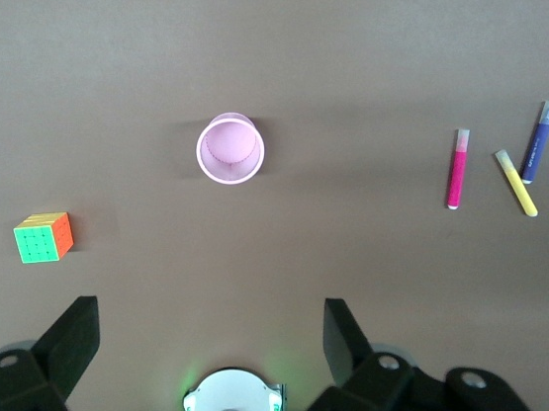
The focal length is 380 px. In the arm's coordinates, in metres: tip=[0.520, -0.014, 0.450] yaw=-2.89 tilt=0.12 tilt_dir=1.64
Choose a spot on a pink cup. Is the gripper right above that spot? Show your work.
Pink cup: pixel (230, 149)
Where the gripper would land: (234, 159)
Offset right in the image ≈ -0.005 m
Offset up in the image ≈ 0.017 m
Image right, in the arm's axes = (cos(yaw), sin(yaw)) = (cos(-2.89), sin(-2.89)) = (-0.969, -0.249)
Image up, in the arm's axes = (-sin(yaw), cos(yaw)) = (0.249, -0.969)
Move = offset right × image right + offset up × image up = -0.005 × (-0.969, -0.249) + 0.017 × (0.249, -0.969) = (0.009, -0.015) m
Target = tip + move = (0.520, -0.014) + (0.009, -0.015) = (0.529, -0.029) m
Length of the move = √(0.009² + (-0.015)²) = 0.017 m
Lined up (within 0.02 m)? 0.017 < 0.02, so yes
